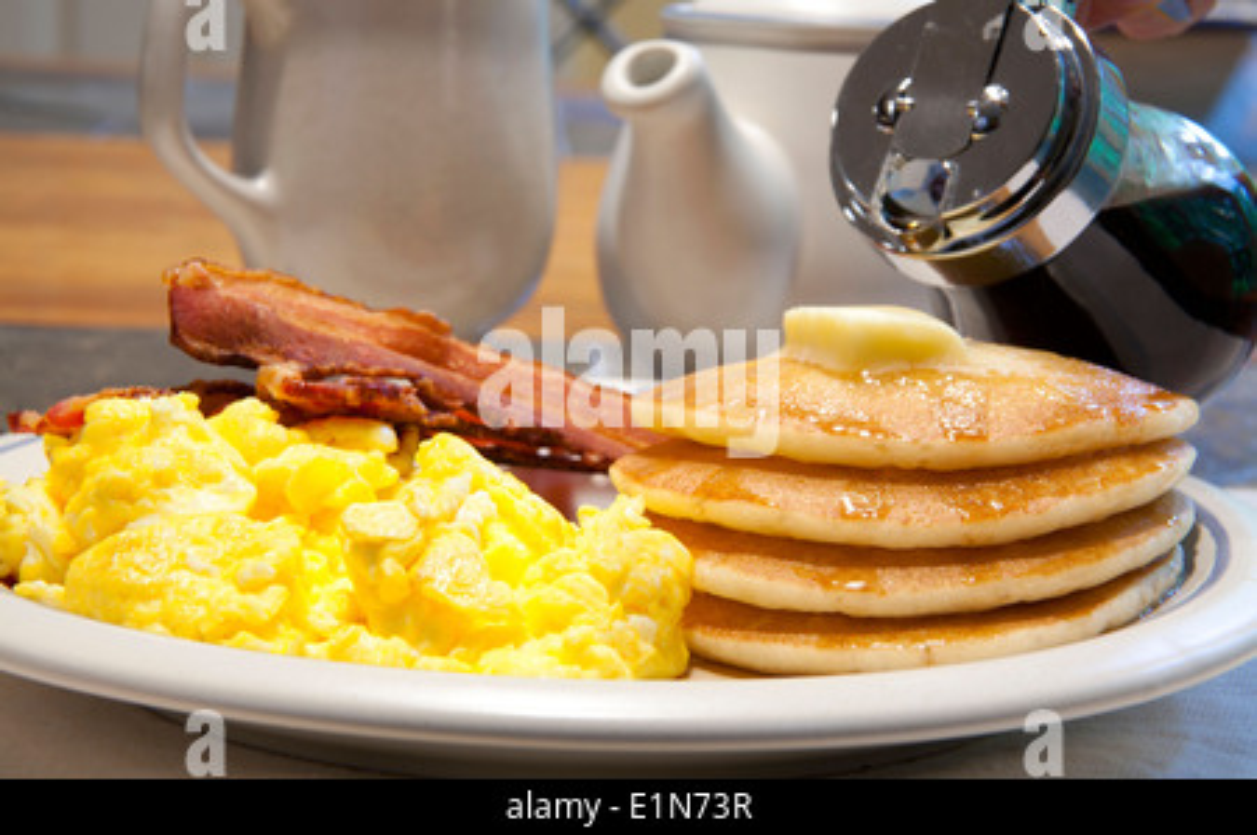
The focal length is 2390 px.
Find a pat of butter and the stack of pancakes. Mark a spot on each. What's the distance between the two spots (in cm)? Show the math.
Pat of butter: pixel (870, 339), depth ≈ 50.3 cm
Stack of pancakes: pixel (914, 504), depth ≈ 47.2 cm
Offset across the image ≈ 3.4 cm
Depth offset = 50.3 − 47.2 = 3.1 cm
Straight-line distance = √(offset across the image² + depth offset²) = √(3.4² + 3.1²) = 4.6 cm
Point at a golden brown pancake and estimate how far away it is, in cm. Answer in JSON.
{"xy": [900, 495], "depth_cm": 47.5}
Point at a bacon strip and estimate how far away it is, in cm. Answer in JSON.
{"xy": [395, 367], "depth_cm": 54.0}
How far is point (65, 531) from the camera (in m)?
0.484
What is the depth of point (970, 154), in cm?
57.5
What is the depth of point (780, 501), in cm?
47.2
